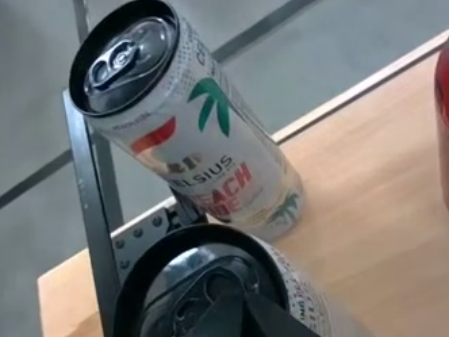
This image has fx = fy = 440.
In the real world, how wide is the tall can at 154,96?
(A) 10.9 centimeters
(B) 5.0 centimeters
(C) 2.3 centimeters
B
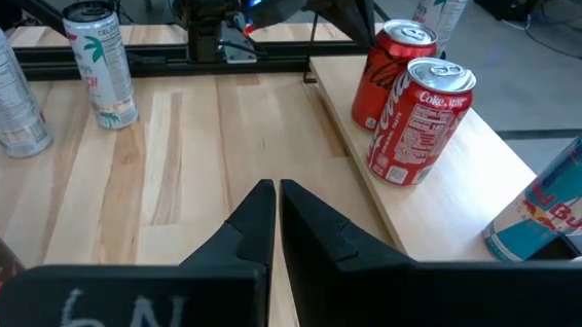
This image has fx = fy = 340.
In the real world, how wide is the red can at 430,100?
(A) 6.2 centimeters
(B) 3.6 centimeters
A
